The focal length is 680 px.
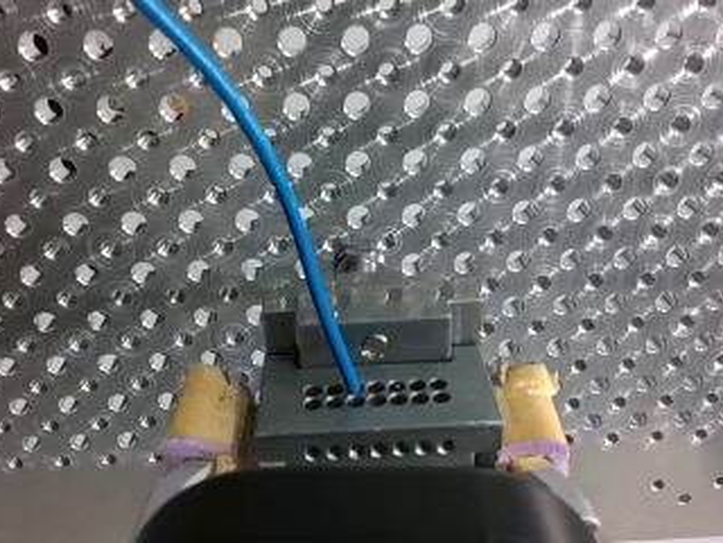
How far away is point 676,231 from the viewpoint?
26.1cm

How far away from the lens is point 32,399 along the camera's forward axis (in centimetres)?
28.2

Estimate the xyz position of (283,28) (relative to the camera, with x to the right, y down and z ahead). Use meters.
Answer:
(-0.025, -0.078, 0.223)

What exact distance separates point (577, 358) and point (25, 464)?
243 mm

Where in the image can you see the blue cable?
[292, 207]

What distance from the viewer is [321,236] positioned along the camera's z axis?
25.7 centimetres

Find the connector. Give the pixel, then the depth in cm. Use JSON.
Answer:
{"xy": [410, 397], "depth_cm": 11.8}

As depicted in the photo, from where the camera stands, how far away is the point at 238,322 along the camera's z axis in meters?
0.271

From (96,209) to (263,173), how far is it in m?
0.062

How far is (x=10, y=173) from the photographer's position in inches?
9.44

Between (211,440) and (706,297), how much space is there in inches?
9.04

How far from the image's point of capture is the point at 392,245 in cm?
26.0

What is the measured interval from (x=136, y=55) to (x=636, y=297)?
206mm

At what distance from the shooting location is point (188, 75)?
229 mm

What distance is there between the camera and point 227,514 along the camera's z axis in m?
0.081

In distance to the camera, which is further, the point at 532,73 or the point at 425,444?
the point at 532,73

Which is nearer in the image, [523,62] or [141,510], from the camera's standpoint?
[523,62]

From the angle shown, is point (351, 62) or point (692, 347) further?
point (692, 347)

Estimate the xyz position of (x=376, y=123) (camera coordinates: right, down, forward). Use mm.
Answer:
(5, -51, 238)
